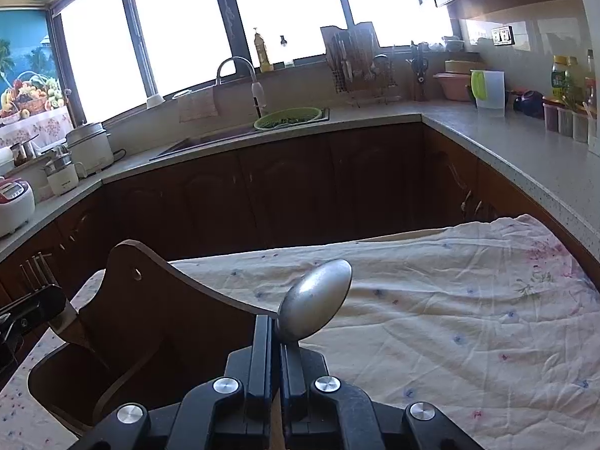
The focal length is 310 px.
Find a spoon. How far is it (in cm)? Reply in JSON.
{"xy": [312, 301], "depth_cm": 10.3}
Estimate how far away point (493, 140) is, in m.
0.554
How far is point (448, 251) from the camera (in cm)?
34.5
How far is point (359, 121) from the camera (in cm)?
101.8
